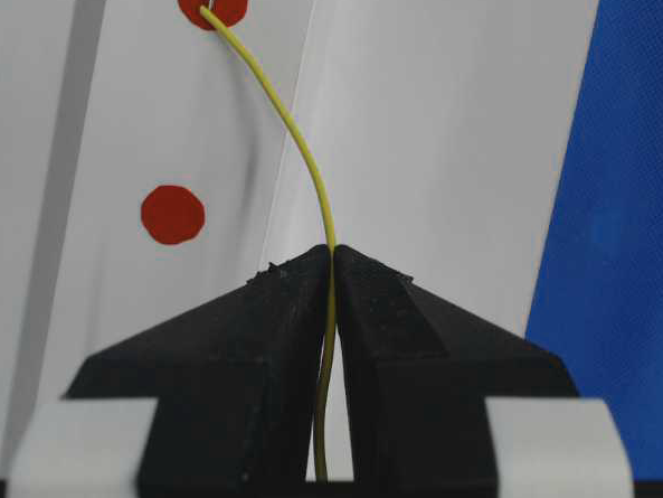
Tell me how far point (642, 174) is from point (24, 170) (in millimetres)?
187

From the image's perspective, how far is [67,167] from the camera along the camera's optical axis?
0.195 meters

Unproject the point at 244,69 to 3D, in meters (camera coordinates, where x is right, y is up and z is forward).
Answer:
(-0.023, 0.048, 0.188)

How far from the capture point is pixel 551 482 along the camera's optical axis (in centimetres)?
6.4

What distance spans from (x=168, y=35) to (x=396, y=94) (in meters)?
0.068

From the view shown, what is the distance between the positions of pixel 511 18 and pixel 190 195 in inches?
4.23

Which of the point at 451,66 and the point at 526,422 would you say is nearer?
the point at 526,422

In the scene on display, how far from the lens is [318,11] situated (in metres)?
0.196

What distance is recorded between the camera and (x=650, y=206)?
22.9cm

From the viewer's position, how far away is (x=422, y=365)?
0.256 feet

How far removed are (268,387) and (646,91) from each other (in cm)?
19.2

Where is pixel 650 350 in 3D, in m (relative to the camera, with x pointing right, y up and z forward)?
(0.105, -0.034, 0.236)

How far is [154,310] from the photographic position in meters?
0.196

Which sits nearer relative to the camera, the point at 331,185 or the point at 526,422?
the point at 526,422

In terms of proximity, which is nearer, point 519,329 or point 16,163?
point 16,163

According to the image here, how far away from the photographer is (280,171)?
7.70 inches

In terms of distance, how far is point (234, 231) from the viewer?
195 mm

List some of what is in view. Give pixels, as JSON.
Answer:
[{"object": "solder", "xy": [302, 142]}]
